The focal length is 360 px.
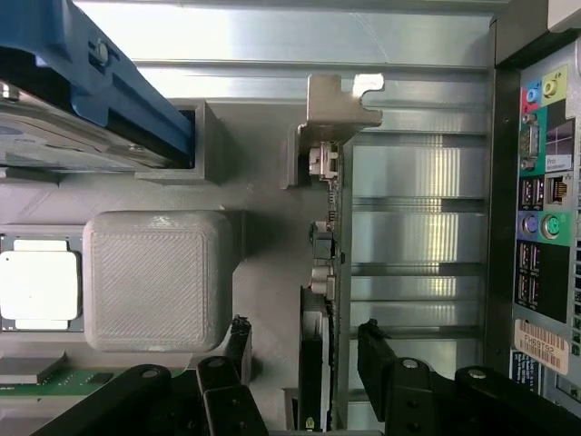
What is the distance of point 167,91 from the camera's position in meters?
0.210

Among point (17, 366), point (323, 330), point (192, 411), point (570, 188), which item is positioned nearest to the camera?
point (192, 411)

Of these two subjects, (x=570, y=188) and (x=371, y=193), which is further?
(x=371, y=193)

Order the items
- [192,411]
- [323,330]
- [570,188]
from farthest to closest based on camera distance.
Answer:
[570,188] → [323,330] → [192,411]

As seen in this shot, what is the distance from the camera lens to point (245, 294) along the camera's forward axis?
0.690 ft

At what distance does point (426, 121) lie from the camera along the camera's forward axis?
0.214 metres

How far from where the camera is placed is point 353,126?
9.7 cm

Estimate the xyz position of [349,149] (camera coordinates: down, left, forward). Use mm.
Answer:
(-42, -34, 207)

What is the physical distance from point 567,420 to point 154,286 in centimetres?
9.1

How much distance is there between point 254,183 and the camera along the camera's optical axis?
0.208m

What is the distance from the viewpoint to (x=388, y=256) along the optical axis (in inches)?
8.59

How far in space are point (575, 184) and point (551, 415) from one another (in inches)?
5.05

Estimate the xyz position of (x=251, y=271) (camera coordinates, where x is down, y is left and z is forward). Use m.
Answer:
(0.029, 0.022, 0.210)

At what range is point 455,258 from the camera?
0.717ft

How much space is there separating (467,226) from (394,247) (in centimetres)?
4.7

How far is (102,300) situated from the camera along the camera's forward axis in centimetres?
7.0

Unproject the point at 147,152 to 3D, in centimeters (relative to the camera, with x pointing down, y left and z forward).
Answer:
(-2.6, 5.3, 13.2)

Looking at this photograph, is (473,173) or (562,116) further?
(473,173)

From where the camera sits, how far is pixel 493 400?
85 millimetres

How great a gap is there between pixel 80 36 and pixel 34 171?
0.466 feet

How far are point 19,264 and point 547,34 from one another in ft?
0.948

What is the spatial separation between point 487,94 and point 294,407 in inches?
8.37

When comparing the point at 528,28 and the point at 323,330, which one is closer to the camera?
the point at 323,330
